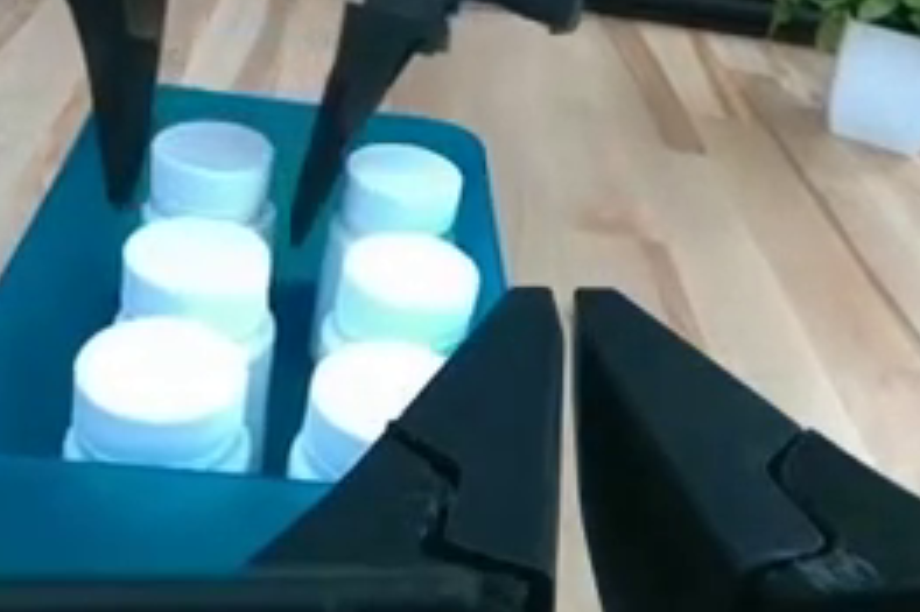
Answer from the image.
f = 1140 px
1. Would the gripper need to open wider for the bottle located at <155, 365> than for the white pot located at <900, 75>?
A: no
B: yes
A: no
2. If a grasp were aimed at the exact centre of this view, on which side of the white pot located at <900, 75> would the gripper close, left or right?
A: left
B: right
A: left
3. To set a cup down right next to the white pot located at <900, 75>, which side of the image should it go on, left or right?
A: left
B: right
B: right
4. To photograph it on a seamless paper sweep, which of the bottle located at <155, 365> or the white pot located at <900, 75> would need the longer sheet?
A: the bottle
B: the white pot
B: the white pot
